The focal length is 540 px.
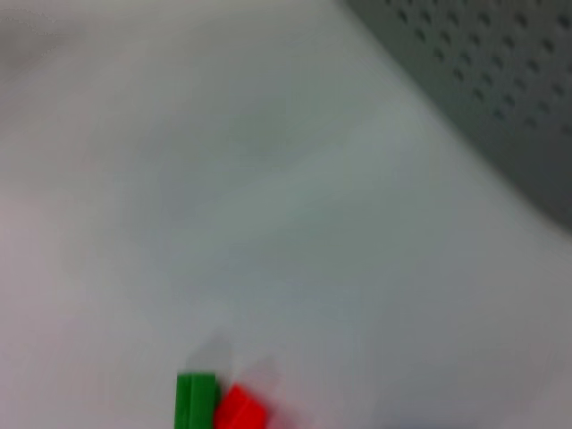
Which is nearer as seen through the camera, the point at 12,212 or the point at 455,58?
the point at 455,58

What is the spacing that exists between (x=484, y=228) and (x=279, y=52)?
11.9 cm

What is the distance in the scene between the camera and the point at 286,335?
0.707 ft

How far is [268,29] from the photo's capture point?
0.823 feet

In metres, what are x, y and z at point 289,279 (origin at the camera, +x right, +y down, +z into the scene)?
(-0.001, 0.026, 0.221)

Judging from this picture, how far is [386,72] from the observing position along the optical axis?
0.24 m

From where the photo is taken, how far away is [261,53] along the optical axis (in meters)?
0.25

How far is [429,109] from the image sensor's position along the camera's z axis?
0.768ft

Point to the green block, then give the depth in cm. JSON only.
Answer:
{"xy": [197, 400], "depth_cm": 19.7}

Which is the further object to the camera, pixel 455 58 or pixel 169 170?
pixel 169 170

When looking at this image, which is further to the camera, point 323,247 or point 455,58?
point 323,247

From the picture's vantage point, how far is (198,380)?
19.8cm

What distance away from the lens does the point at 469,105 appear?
0.673ft

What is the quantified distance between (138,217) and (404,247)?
0.11m

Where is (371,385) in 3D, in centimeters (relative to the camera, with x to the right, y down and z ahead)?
(3.0, 6.5, 20.9)

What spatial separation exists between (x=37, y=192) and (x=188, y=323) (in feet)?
0.29

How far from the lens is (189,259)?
0.740 feet

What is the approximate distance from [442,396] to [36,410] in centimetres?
15.7
